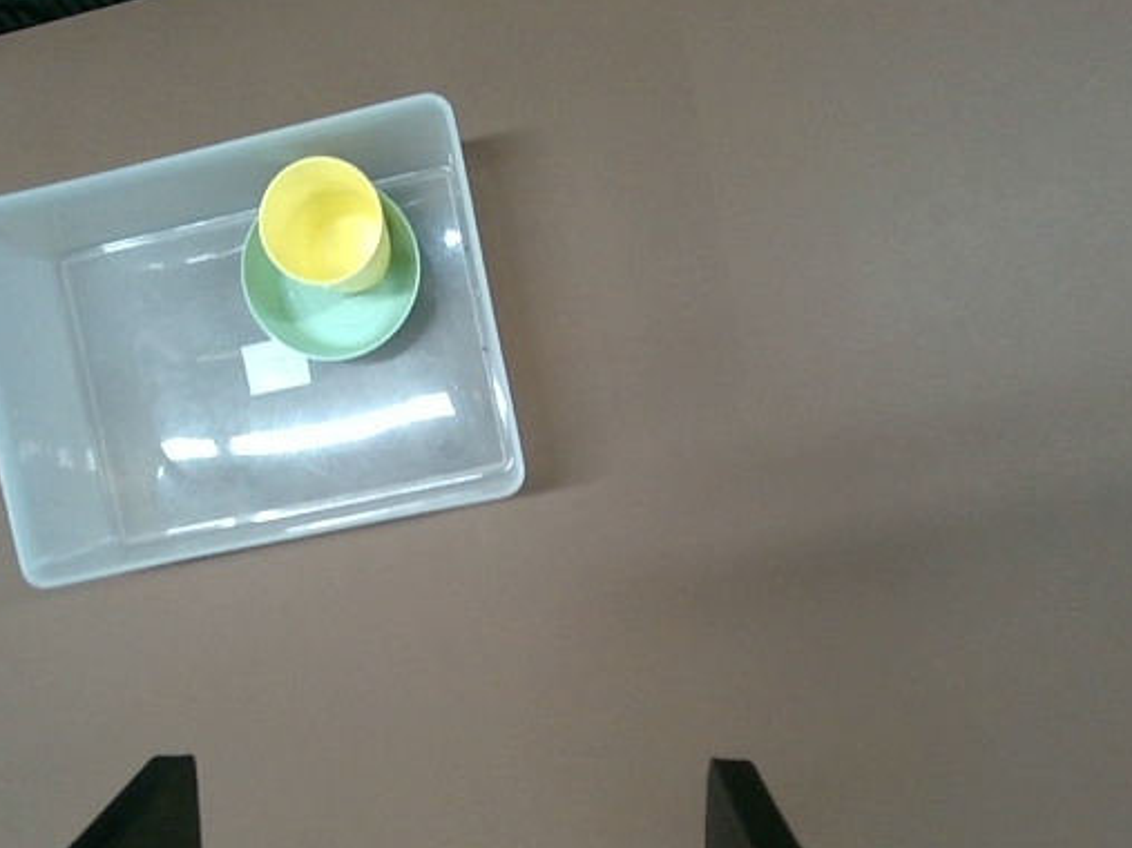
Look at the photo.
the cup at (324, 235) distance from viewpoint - 52.3 cm
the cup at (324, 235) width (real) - 7.3 cm
